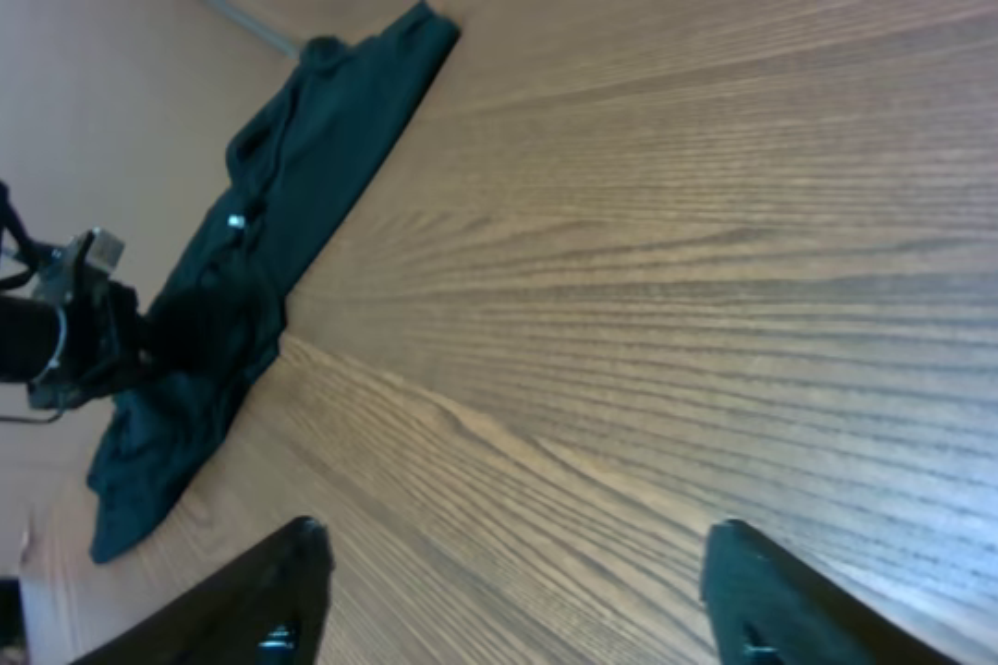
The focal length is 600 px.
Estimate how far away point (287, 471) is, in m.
0.437
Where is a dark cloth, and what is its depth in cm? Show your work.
Position in the image: (305, 156)
Edge pixels: (96, 525), (374, 37)
Size in pixels = √((374 − 96)² + (525 − 37)²) = 562 px
True size ≈ 58.2 cm
Distance = focal length × true size / size in pixels = 600 × 58.2 / 562 = 62.1 cm
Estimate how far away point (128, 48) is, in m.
0.774
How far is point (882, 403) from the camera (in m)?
0.203
